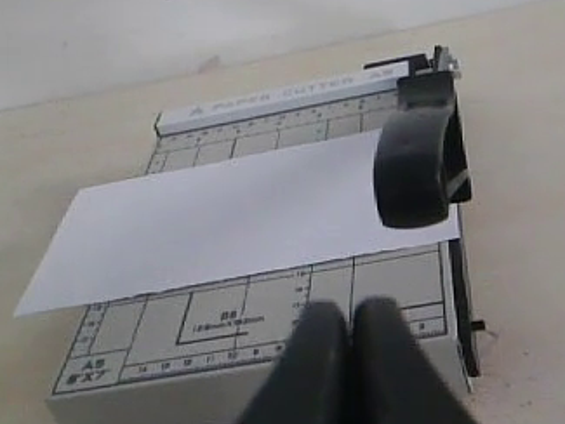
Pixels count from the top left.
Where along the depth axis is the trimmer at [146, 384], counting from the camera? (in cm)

The trimmer at [146, 384] lies at roughly 36.9 centimetres from the camera.

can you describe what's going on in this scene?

a paper cutter sits on a pale, light-coloured surface with a blank white sheet laid across it. its black handle is on the right, over the edge of the sheet. dark, blurry gripper fingers poke in at the bottom of the view.

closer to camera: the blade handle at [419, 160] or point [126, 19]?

In the depth comparison of the blade handle at [419, 160] and point [126, 19], the closer one is the blade handle at [419, 160].

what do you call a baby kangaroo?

a joey

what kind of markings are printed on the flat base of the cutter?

it has dark grid lines, ruler-style numbers and paper size labels printed on it.

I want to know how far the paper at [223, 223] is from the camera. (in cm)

From the look of it, the paper at [223, 223] is 44.4 centimetres from the camera.

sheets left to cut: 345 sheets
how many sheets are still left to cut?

there are 345 sheets left to cut.

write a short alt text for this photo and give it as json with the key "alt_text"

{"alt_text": "a white sheet of paper lying across a paper cutter with a black handle"}

